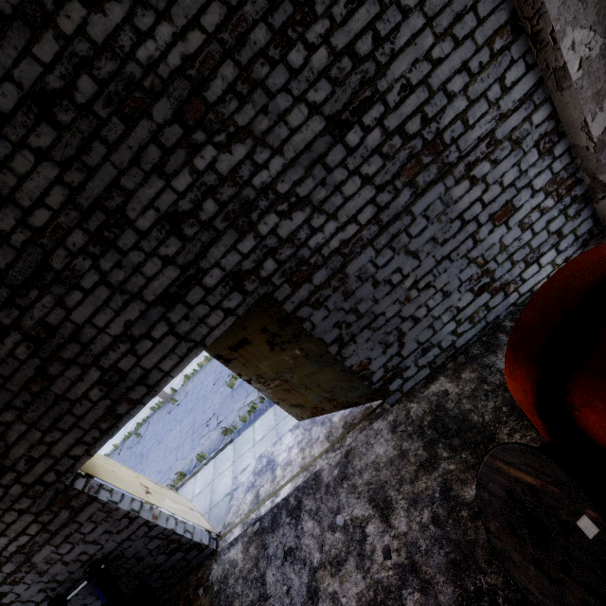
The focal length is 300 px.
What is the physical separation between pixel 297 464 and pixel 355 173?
675cm

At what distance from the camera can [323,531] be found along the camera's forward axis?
19.0ft

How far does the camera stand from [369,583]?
4.71 metres

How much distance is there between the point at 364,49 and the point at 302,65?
0.90m

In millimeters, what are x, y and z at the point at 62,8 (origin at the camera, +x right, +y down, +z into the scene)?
(-2821, -3453, 3547)

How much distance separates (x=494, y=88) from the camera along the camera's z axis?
4672mm

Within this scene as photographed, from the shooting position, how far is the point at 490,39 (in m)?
4.42

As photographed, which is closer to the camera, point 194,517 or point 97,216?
point 97,216

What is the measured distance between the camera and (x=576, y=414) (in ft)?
10.5

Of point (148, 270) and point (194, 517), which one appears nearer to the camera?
point (148, 270)

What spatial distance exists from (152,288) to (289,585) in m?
6.01

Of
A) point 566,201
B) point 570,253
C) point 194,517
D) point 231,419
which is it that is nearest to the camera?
point 566,201

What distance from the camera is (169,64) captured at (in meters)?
3.90

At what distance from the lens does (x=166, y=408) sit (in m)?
19.0

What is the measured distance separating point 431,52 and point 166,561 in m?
11.4

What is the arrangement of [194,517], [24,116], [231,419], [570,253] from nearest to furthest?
[24,116]
[570,253]
[194,517]
[231,419]

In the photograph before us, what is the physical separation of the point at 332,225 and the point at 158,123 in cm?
285

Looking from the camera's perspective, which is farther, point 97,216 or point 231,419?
point 231,419

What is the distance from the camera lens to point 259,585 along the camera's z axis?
19.9 feet

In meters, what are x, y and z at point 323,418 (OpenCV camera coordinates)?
(0.56, 3.16, 8.33)

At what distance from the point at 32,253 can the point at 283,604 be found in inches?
287

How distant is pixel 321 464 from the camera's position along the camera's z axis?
6.98 m

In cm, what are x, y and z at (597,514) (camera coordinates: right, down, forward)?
(254, 182, 261)
